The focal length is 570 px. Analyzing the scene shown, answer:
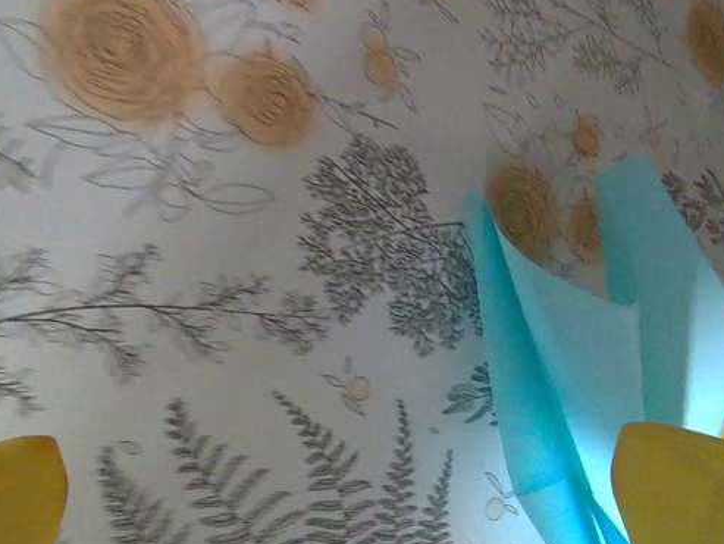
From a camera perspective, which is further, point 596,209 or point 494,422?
point 596,209

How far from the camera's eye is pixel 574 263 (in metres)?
0.23

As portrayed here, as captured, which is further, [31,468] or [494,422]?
[494,422]

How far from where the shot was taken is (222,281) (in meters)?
0.15

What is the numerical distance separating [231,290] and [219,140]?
41mm

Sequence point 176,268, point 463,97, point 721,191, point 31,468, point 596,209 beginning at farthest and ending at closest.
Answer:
point 721,191 > point 596,209 > point 463,97 > point 176,268 > point 31,468

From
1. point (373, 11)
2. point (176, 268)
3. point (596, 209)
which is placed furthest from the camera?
point (596, 209)

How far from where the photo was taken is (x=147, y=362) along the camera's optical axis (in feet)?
0.47

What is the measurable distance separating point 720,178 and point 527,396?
18.3 cm

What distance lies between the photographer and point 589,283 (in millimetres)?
239

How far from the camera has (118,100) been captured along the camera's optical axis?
14.0 centimetres

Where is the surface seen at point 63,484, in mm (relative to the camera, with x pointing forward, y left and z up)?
(94, 50, -36)

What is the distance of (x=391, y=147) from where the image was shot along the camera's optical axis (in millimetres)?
186

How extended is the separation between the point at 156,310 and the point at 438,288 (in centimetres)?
9.4

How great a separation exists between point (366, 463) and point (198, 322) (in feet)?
0.23

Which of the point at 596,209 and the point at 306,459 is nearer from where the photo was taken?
the point at 306,459

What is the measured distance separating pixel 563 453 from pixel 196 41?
0.18 m

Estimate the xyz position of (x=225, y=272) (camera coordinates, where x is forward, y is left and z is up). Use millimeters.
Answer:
(155, 38, 0)

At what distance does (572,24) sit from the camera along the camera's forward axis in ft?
0.78

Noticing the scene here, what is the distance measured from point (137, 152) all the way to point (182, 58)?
29 mm

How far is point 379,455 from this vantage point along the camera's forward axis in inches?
7.13

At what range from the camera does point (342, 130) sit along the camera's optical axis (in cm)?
17.6

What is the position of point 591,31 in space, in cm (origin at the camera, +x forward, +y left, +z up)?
(24.5, -9.8, 10.2)
